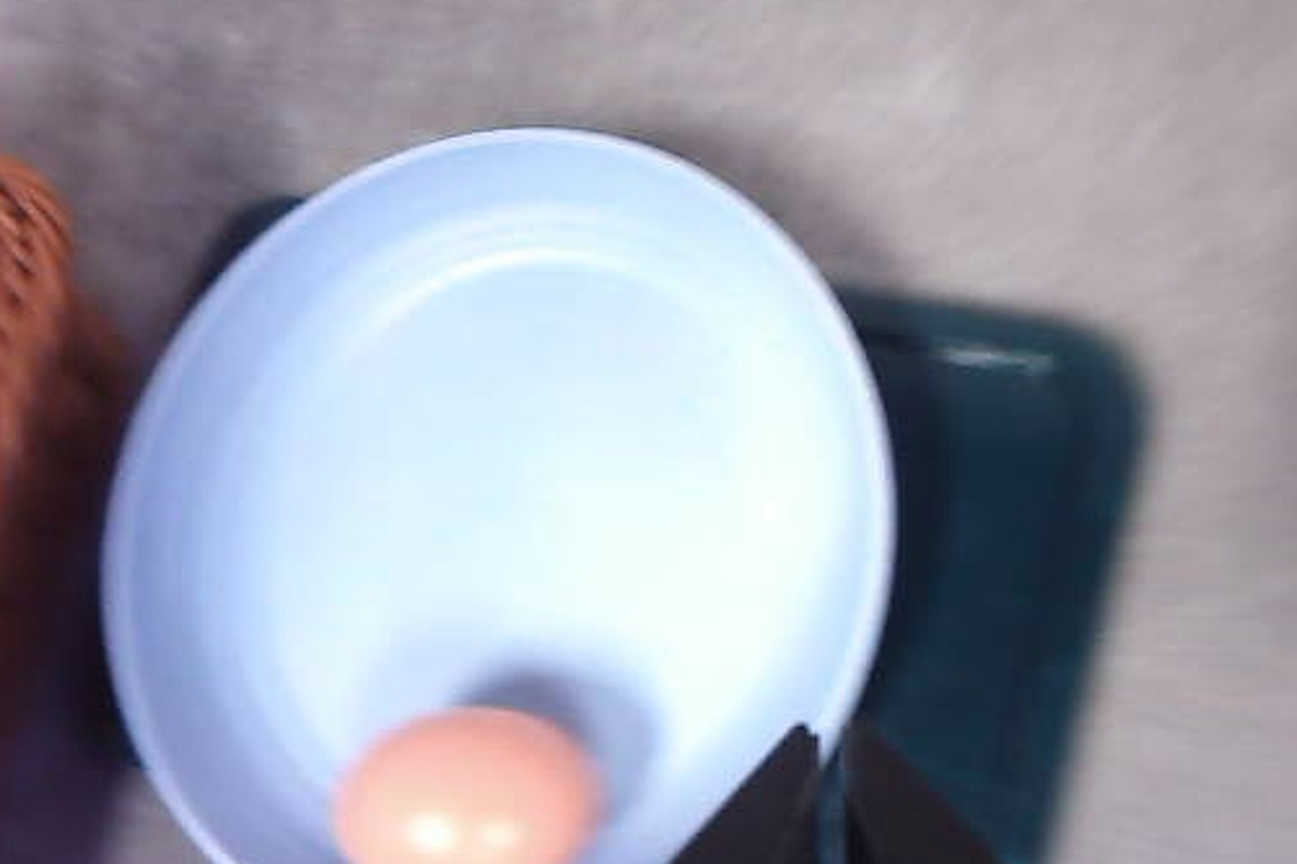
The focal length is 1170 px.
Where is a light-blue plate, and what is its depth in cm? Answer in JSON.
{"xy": [364, 377], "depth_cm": 31.5}
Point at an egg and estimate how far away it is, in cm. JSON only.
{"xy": [470, 805], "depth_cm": 25.5}
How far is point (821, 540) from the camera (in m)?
0.280
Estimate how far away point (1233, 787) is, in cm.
26.6
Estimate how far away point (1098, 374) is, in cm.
28.1
